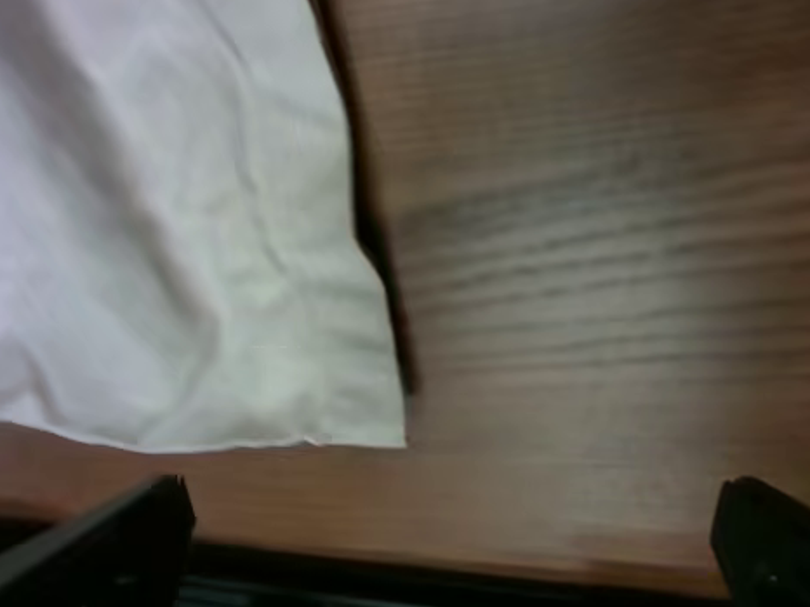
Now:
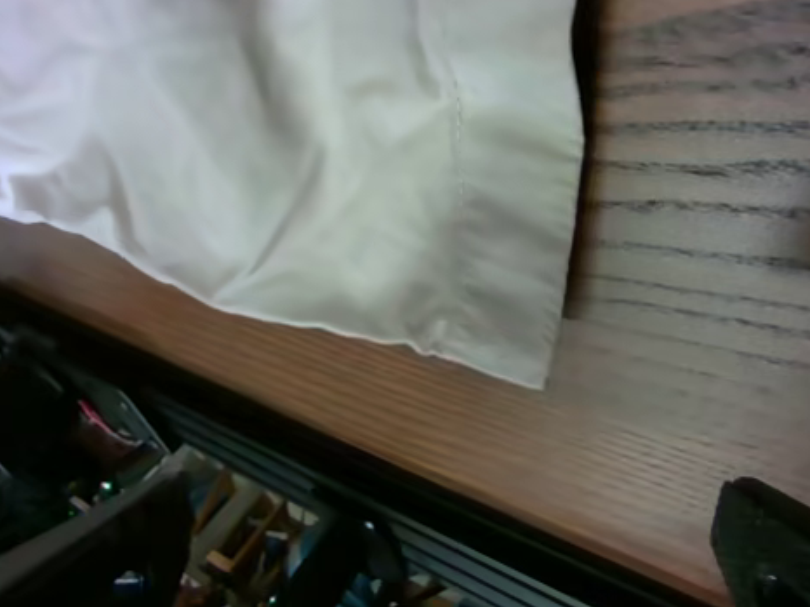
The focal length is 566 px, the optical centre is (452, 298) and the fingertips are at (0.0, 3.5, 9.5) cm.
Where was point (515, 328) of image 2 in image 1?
[377, 408]
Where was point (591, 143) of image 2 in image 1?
[391, 282]
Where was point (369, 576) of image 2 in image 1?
out of view
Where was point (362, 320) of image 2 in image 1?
[268, 431]
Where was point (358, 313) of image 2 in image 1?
[264, 426]
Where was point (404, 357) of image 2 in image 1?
[307, 454]
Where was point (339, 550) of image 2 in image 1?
out of view
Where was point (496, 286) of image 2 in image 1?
[356, 383]
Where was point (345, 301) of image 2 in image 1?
[251, 421]
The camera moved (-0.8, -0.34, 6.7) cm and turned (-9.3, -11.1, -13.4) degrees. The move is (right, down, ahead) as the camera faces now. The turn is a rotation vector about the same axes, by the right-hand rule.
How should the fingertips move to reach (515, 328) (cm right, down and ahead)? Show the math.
Match in image 1: (377, 408)
Lens distortion: small
With the camera's turn undone = (377, 408) rotated by (9.3, 11.1, 13.4) degrees = (474, 308)
Disparity in x = 474 - 515 = -41 px
Pixels from centre = 474 - 452 = 22 px
Depth = (focal length · move right - pixels from centre · move ahead) / disparity = (566 · (-0.8) - 22 · 6.7) / (-41) = (-452.8 - 147.4) / (-41) = -600.2 / (-41) = 14.6 cm
Right of the camera = (x - centre x) · depth / focal length = (515 - 452) · 14.6 / 566 = 1.6 cm
Down from the camera = (y - centre y) · depth / focal length = (328 - 298) · 14.6 / 566 = 0.8 cm
Offset = (right, down, depth) - fingertips = (1.6, 0.8, 14.6) - (0.0, 3.5, 9.5) = (1.6, -2.7, 5.1) cm
Is that point where the fingertips would close? no
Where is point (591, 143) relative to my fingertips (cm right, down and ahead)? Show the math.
Match in image 1: (391, 282)
Lens distortion: small
With the camera's turn undone = (391, 282) rotated by (9.3, 11.1, 13.4) degrees = (517, 188)
Disparity in x = 517 - 591 = -74 px
Pixels from centre = 517 - 452 = 65 px
Depth = (focal length · move right - pixels from centre · move ahead) / disparity = (566 · (-0.8) - 65 · 6.7) / (-74) = (-452.8 - 435.5) / (-74) = -888.3 / (-74) = 12.0 cm
Right of the camera = (x - centre x) · depth / focal length = (591 - 452) · 12.0 / 566 = 2.9 cm
Down from the camera = (y - centre y) · depth / focal length = (143 - 298) · 12.0 / 566 = -3.3 cm
Offset = (right, down, depth) - fingertips = (2.9, -3.3, 12.0) - (0.0, 3.5, 9.5) = (2.9, -6.8, 2.5) cm
Is that point where the fingertips would close? no
